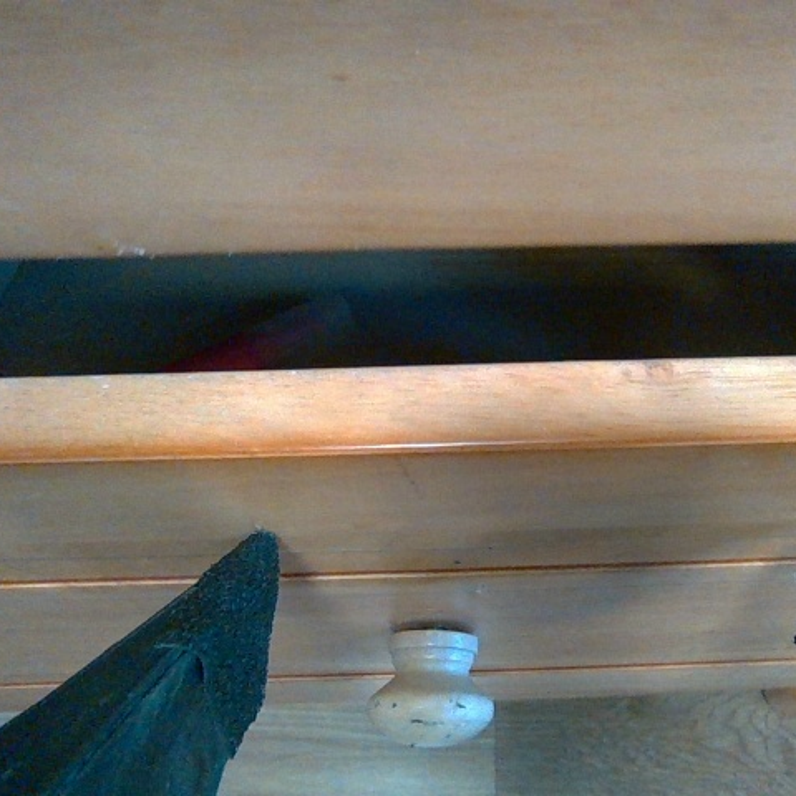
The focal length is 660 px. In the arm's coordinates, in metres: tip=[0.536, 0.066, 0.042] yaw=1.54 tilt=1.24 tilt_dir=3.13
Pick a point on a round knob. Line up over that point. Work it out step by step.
Round knob: at (433, 687)
Where the gripper would land: (534, 554)
Offset right in the picture ~ -0.018 m
Offset up in the picture ~ -0.009 m
Picture right, in the arm's axes = (cos(yaw), sin(yaw)) = (cos(1.54), sin(1.54)) = (0.031, 1.000)
Picture up, in the arm's axes = (-sin(yaw), cos(yaw)) = (-1.000, 0.031)
Move = offset right * picture right + offset up * picture up = -0.018 * (0.031, 1.000) + (-0.009) * (-1.000, 0.031) = (0.008, -0.018) m
Goal = tip + move = (0.536, 0.066) + (0.008, -0.018) = (0.544, 0.048) m
Distance to move = sqrt(0.008**2 + (-0.018)**2) = 0.01970 m
Already lined up (within 0.02 m)? 0.01970 < 0.02, so yes
